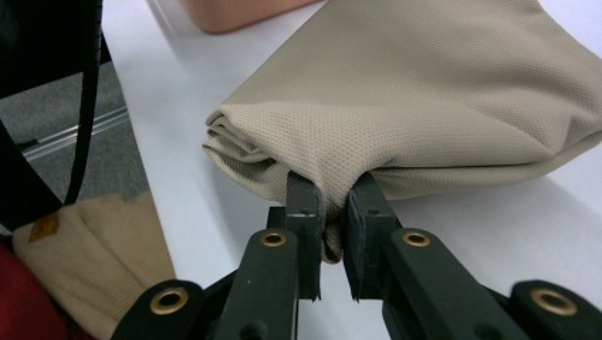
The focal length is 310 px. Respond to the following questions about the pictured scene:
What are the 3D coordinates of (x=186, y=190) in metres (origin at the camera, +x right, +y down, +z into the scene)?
(-0.072, 0.013, 0.197)

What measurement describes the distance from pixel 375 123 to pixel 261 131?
0.035 m

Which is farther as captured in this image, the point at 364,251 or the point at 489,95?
the point at 489,95

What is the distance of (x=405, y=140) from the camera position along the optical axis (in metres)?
0.093

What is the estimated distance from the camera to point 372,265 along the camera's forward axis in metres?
0.075

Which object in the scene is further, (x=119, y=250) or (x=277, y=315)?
(x=119, y=250)

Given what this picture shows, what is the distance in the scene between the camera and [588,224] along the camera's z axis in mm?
162

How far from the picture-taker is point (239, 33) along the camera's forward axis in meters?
0.298

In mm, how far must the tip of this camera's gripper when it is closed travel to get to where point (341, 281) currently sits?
66

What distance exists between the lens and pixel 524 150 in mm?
102

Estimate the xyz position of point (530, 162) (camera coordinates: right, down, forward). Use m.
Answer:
(0.082, -0.003, 0.109)

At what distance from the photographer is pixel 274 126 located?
9.6 centimetres

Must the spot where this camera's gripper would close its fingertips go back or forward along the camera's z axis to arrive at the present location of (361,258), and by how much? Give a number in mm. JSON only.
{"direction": "back", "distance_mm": 38}

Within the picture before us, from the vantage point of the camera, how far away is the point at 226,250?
171 millimetres

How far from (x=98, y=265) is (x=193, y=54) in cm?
20.2

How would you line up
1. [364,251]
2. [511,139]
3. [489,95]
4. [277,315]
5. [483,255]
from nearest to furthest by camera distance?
1. [277,315]
2. [364,251]
3. [511,139]
4. [489,95]
5. [483,255]

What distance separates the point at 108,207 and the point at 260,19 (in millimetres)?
242

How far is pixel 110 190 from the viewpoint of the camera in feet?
3.279

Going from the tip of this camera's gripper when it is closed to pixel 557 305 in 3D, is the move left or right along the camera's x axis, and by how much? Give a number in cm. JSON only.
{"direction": "right", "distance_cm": 3.5}

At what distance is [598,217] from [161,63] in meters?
0.334

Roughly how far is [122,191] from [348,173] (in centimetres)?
108.0

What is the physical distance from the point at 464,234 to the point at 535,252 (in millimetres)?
34

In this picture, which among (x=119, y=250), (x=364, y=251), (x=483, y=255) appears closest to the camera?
(x=364, y=251)

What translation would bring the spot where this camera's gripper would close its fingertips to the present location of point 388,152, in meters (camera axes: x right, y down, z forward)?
(0.017, -0.014, -0.020)

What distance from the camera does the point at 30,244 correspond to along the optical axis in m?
0.286

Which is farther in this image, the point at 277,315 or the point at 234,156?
the point at 234,156

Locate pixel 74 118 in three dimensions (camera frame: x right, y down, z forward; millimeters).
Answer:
(-899, -210, 1220)
